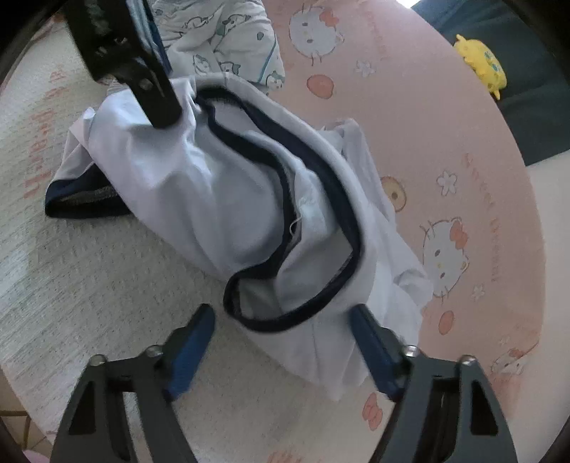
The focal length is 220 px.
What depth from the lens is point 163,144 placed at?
0.091 metres

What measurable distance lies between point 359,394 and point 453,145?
0.495 metres

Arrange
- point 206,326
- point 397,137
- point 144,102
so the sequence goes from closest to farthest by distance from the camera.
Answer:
point 144,102 → point 206,326 → point 397,137

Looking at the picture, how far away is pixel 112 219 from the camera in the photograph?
98 millimetres

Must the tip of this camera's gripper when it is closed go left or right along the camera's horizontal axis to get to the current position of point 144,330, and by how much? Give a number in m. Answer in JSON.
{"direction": "left", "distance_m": 0.074}

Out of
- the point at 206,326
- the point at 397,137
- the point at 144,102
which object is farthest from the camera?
the point at 397,137

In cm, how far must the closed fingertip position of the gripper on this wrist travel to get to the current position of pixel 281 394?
7.3

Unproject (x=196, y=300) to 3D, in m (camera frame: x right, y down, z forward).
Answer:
(-0.051, 0.033, 0.119)

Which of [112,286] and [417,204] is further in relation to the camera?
[417,204]

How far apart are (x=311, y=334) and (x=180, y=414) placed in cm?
9.1

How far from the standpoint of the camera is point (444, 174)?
360mm

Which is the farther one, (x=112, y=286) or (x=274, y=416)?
(x=274, y=416)

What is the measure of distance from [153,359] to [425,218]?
484 millimetres

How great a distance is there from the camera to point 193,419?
0.090 metres

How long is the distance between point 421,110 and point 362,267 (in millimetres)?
425

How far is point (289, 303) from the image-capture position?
105 millimetres

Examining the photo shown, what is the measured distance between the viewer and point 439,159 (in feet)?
1.145

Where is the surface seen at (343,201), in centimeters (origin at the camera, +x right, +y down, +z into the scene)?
(2.8, -2.0, 9.8)

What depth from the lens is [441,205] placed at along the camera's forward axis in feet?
1.259

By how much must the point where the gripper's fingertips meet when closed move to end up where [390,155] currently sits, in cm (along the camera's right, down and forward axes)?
(19.3, -19.7, 21.4)

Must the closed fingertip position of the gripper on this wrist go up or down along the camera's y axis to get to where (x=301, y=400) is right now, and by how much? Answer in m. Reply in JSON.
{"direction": "down", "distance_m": 0.085}

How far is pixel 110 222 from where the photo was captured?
0.317 feet

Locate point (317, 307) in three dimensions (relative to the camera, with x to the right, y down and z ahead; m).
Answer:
(0.015, 0.029, 0.096)

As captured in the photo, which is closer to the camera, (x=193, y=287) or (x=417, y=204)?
(x=193, y=287)

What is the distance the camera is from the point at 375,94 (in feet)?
1.013

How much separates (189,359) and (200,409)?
0.057m

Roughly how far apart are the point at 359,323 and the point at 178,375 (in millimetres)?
82
